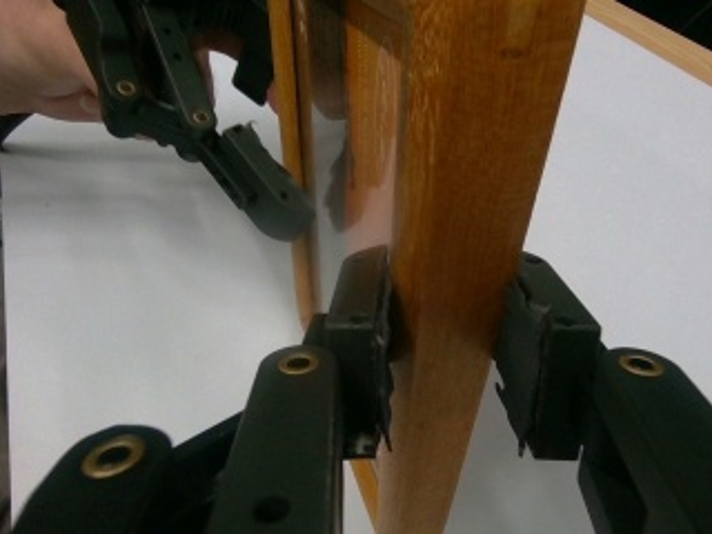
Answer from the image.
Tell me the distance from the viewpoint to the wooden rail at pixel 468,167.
It's roughly 2.8 inches from the lens.
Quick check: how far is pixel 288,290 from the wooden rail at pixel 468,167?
Estimated: 7.7 inches.
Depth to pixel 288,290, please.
The depth is 10.1 inches.
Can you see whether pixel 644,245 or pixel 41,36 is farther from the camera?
Pixel 644,245, it's more distant.
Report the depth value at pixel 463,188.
I'd estimate 2.8 inches.
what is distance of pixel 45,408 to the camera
Close to 8.8 inches.
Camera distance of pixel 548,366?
About 2.9 inches.
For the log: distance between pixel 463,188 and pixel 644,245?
Best guess: 9.5 inches.
